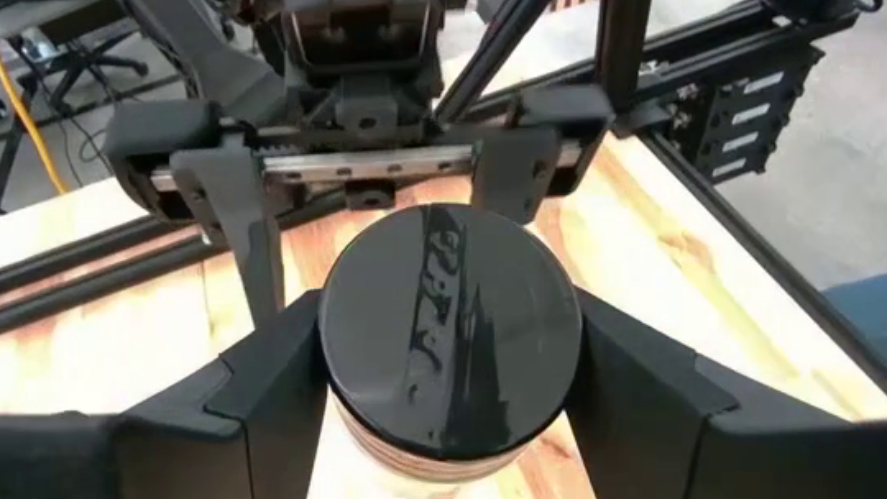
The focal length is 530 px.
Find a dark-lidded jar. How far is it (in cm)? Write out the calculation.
Location: (450, 322)
Opposite edges: (321, 331), (582, 331)
Span in the image = 582 - 321 = 261 px
Real span ~ 4.2 cm
Depth = focal length * real span / span in the image = 530 * 4.2 / 261 = 8.5 cm
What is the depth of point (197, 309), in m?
0.50
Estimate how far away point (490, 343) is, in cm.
8.7
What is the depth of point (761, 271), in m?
0.42
